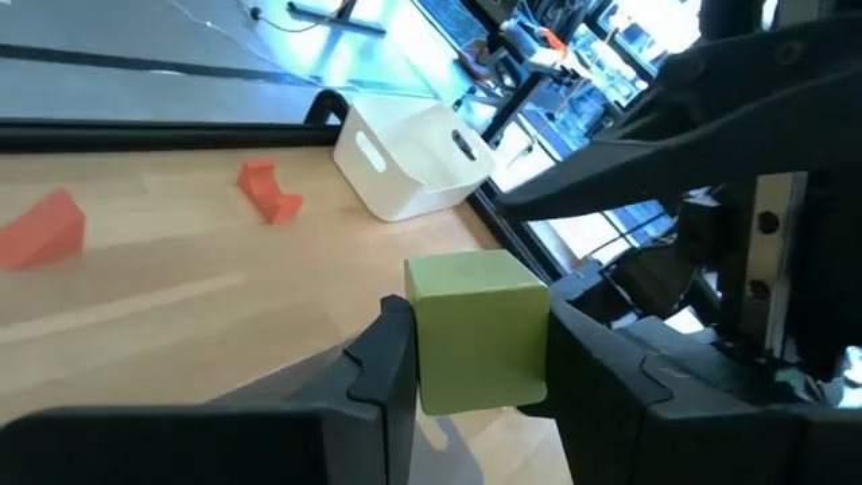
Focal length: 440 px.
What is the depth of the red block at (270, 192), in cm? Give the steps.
True size ≈ 7.4 cm
Endpoints: (244, 161), (291, 217)
Apparent size = √((291 - 244)² + (217 - 161)²) = 73 px
Depth = focal length × true size / apparent size = 440 × 7.4 / 73 = 44.6 cm
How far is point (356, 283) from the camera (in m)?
0.458
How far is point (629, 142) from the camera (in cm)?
11.8
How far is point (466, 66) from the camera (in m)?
3.955
